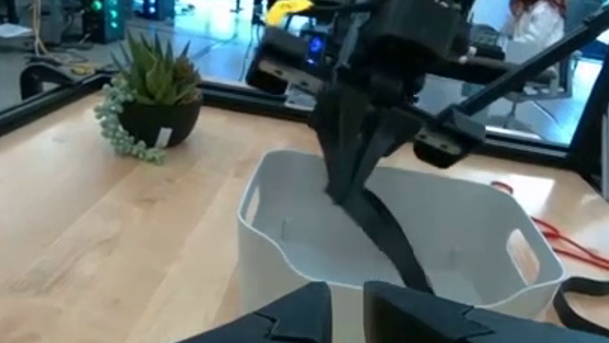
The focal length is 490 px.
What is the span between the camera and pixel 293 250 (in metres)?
0.41

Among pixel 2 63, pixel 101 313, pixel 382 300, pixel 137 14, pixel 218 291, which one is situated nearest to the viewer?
pixel 382 300

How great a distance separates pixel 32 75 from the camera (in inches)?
27.05

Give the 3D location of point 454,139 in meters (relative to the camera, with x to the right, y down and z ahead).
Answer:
(0.115, -0.024, 0.378)

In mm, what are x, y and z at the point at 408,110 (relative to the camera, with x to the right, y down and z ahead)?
(76, -44, 365)

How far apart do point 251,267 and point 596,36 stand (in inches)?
23.83

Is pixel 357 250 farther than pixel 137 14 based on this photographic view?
No

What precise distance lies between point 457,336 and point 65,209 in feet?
1.39

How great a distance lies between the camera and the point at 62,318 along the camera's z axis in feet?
0.98

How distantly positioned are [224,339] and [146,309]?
28.3cm

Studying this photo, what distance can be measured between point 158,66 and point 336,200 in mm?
280

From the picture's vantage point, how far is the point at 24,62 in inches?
148.26

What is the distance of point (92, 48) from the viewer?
13.824 ft

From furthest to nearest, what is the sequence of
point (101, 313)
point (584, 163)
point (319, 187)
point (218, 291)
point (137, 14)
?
point (137, 14) > point (584, 163) > point (319, 187) > point (218, 291) > point (101, 313)

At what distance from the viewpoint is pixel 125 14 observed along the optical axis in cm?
444.8

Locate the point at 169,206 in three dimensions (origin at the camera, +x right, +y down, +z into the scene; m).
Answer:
(-0.126, 0.033, 0.450)

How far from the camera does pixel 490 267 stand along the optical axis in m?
0.37

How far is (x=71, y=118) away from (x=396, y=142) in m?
0.45

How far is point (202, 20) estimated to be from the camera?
175.92 inches

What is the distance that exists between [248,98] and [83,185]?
34.3 centimetres

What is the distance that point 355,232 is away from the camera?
0.41 metres

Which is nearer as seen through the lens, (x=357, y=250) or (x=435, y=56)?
(x=435, y=56)

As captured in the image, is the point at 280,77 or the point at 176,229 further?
the point at 176,229
